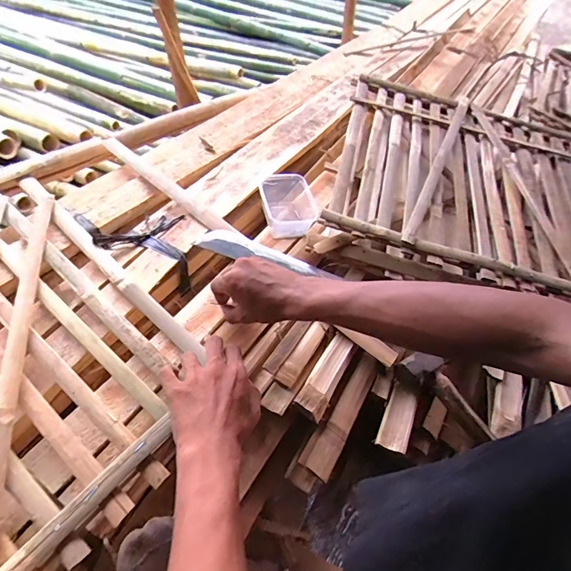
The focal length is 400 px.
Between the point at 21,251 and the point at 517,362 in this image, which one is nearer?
the point at 517,362

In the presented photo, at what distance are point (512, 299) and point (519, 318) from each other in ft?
0.076

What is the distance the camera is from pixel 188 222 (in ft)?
2.006

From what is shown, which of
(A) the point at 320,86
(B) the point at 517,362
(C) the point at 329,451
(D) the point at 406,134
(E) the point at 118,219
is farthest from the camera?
(A) the point at 320,86

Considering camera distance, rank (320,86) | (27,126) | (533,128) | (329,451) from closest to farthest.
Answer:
(329,451)
(533,128)
(320,86)
(27,126)

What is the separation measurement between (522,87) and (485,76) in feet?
0.471

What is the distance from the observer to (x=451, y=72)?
1040 mm

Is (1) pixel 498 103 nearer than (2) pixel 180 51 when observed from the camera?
No

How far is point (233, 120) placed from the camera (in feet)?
2.744

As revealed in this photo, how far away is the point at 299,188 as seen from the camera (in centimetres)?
66.1

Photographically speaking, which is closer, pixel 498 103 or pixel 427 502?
pixel 427 502

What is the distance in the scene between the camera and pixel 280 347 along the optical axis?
0.519 meters

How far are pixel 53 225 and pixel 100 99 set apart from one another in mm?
1619

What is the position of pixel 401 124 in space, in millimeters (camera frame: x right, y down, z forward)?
(231, -321, 793)

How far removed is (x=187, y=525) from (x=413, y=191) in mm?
583

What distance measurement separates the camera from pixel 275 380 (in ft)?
1.621

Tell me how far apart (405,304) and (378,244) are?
24.8 cm

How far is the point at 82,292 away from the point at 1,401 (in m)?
0.150

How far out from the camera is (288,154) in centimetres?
77.4

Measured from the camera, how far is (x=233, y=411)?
15.28 inches

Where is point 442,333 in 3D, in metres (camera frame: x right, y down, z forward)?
(0.139, 0.043, 0.354)

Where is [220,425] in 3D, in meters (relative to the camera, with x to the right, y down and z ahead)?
(-0.061, 0.131, 0.373)

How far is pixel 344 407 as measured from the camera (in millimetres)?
502
